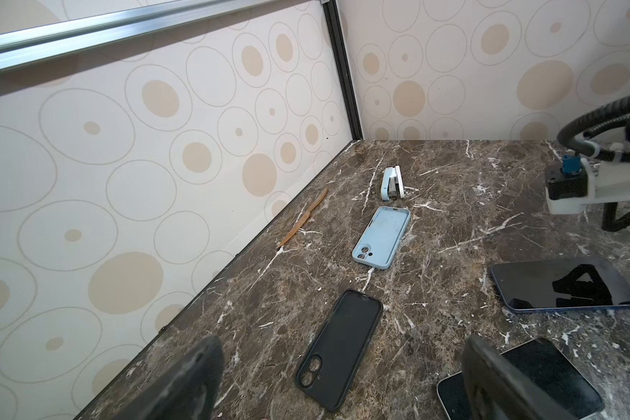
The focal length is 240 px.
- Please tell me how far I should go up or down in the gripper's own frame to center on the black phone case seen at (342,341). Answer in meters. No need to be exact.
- You'd move 0.23m down.
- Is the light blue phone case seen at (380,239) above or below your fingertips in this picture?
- The light blue phone case seen at (380,239) appears above the fingertips in the picture.
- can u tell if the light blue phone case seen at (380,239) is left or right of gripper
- Looks like right.
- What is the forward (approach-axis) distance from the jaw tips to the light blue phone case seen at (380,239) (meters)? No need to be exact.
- Still 0.34m.
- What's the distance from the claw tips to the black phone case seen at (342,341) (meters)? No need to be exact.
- Looks like 0.29m.
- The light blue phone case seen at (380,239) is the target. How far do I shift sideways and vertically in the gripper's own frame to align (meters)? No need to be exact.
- Move 0.08m right and 0.18m down.
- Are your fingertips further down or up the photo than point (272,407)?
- In the photo, the fingertips appear further up.
